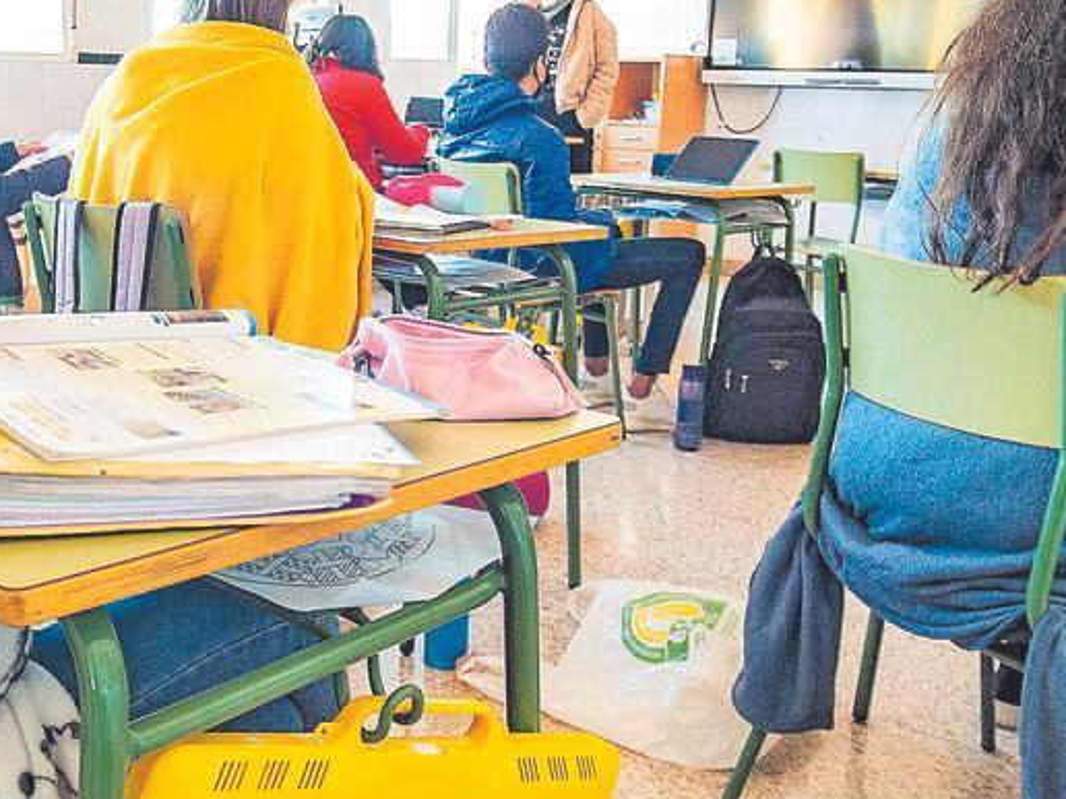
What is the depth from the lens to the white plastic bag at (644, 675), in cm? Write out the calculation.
Edge pixels: (543, 675), (737, 675)
Actual span across the view ≈ 30.4 cm
Span in pixels = 737 − 543 = 194 px
Focal length ≈ 1260 px
Distance from the camera = focal length × actual span / span in pixels = 1260 × 30.4 / 194 = 197.4 cm
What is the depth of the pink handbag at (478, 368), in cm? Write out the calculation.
Edge pixels: (339, 359), (582, 393)
Actual span across the view ≈ 18.9 cm
Span in pixels = √((582 − 339)² + (393 − 359)²) = 245 px
Distance from the camera = focal length × actual span / span in pixels = 1260 × 18.9 / 245 = 97.2 cm
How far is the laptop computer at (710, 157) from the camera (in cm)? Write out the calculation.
Edge pixels: (661, 175), (760, 141)
Actual span across the view ≈ 33.7 cm
Span in pixels = √((760 − 661)² + (175 − 141)²) = 105 px
Distance from the camera = focal length × actual span / span in pixels = 1260 × 33.7 / 105 = 404.4 cm
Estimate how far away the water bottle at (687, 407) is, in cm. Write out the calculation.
Edge pixels: (695, 364), (687, 451)
Actual span across the view ≈ 24.2 cm
Span in pixels = √((695 − 687)² + (451 − 364)²) = 87 px
Distance from the camera = focal length × actual span / span in pixels = 1260 × 24.2 / 87 = 350.5 cm
